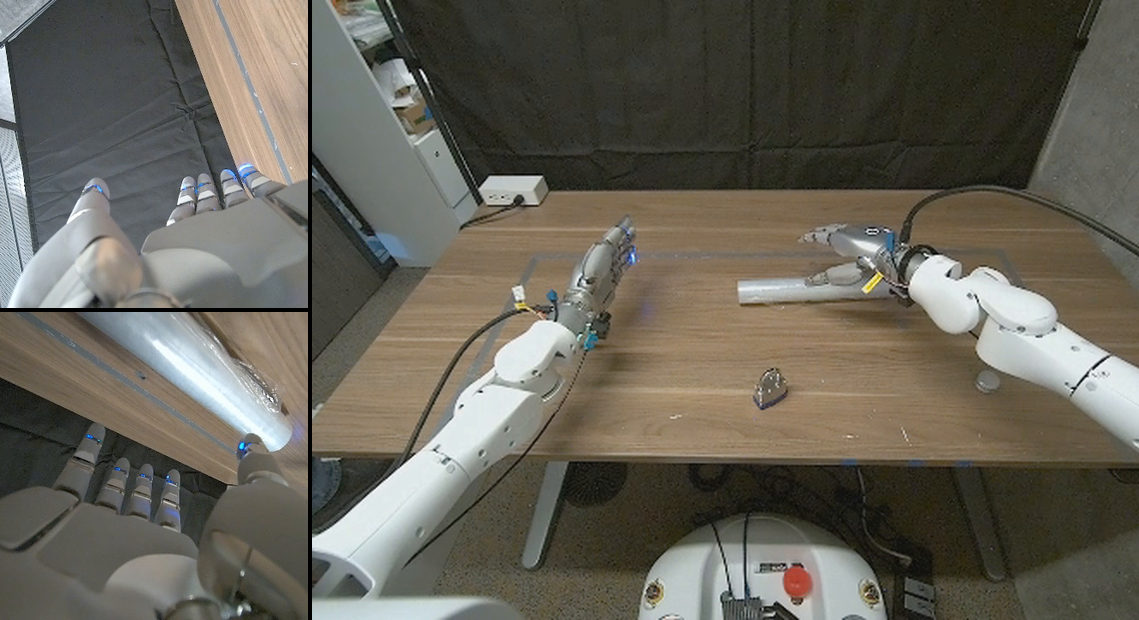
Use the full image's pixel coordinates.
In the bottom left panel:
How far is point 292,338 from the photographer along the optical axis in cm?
14.4

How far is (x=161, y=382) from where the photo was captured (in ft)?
0.851

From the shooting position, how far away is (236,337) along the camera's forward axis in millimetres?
159

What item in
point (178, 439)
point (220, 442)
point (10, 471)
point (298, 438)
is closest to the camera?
point (298, 438)

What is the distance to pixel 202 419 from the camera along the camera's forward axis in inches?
12.72

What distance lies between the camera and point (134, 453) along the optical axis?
68.1cm

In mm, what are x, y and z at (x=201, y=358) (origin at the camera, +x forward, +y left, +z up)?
(152, -39, 80)

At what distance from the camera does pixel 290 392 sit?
0.647 feet

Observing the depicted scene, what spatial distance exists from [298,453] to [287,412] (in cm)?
14.9

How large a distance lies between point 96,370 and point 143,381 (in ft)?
0.229

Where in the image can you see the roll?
(185, 370)

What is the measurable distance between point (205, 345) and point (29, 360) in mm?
284

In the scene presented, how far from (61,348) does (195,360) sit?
193 mm

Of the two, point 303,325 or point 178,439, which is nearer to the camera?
point 303,325

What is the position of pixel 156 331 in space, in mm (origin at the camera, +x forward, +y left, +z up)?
(138, -3, 88)

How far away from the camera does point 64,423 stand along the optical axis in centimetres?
56.1

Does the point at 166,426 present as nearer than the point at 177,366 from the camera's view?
No

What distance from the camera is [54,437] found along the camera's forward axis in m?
0.554
